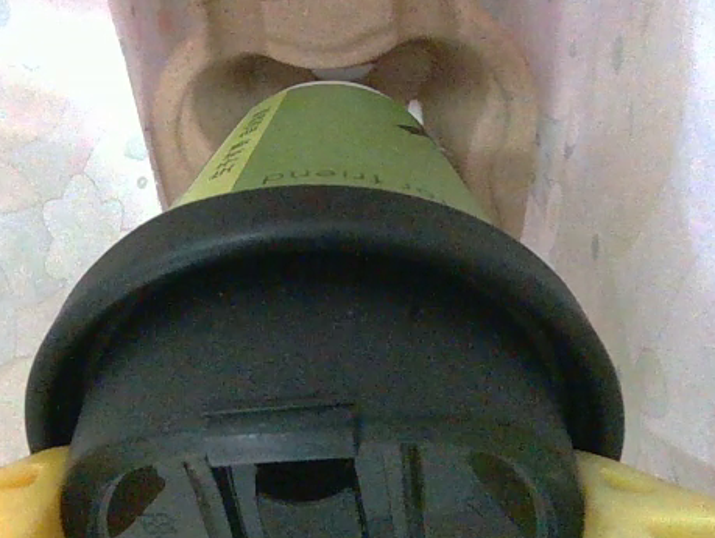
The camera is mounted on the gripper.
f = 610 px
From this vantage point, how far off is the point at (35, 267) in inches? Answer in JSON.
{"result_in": 5.0}

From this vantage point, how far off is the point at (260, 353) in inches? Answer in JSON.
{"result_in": 2.6}

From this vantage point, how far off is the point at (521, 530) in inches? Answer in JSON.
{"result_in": 3.2}

